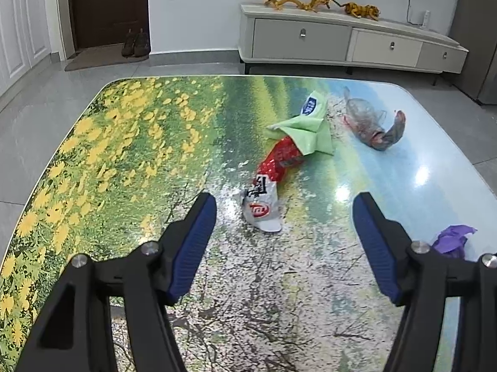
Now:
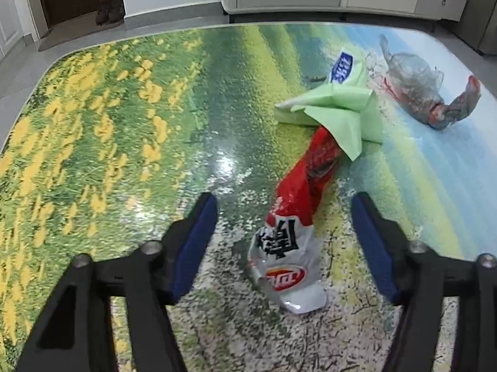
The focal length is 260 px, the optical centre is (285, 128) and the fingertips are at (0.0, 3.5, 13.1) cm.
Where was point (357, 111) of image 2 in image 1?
[314, 132]
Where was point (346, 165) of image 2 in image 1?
[306, 164]
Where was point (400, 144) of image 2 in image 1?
[347, 157]
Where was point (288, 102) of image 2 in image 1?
[274, 125]
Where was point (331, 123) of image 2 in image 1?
[296, 138]
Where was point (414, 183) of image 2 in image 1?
[350, 180]
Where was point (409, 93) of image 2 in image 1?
[359, 125]
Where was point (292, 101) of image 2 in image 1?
[276, 124]
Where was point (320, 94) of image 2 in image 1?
[293, 121]
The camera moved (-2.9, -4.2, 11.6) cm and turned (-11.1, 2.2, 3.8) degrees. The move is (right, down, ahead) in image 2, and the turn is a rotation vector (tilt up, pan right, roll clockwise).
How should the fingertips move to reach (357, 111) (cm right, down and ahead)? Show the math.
Same point in image 1: (314, 132)
Lens distortion: small
Corrected for the turn = (314, 132) rotated by (11.1, -2.2, -3.8) degrees = (303, 80)
Disparity in x = 303 - 357 = -54 px
Pixels from centre = 303 - 285 = 18 px
Depth = (focal length * move right - pixels from centre * move ahead) / disparity = (260 * (-2.9) - 18 * 11.6) / (-54) = (-754 - 208.8) / (-54) = -962.8 / (-54) = 17.8 cm
Right of the camera ≈ 5.1 cm
Down from the camera ≈ -1.2 cm
From the fingertips = (right, down, depth) - fingertips = (5.1, -1.2, 17.8) - (0.0, 3.5, 13.1) = (5.1, -4.7, 4.7) cm
If I closed now, would that point be between the fingertips? no
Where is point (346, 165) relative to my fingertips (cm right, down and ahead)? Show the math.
Same point in image 1: (306, 164)
Lens distortion: small
Corrected for the turn = (306, 164) rotated by (11.1, -2.2, -3.8) degrees = (296, 112)
Disparity in y = 112 - 165 = -53 px
Pixels from centre = 112 - 128 = -16 px
Depth = (focal length * move down - pixels from centre * move ahead) / disparity = (260 * (-4.2) - (-16) * 11.6) / (-53) = (-1092 - (-185.6)) / (-53) = -906.4 / (-53) = 17.1 cm
Right of the camera ≈ 4.2 cm
Down from the camera ≈ 2.5 cm
From the fingertips = (right, down, depth) - fingertips = (4.2, 2.5, 17.1) - (0.0, 3.5, 13.1) = (4.2, -1.0, 4.0) cm
If I closed now, would that point be between the fingertips? no
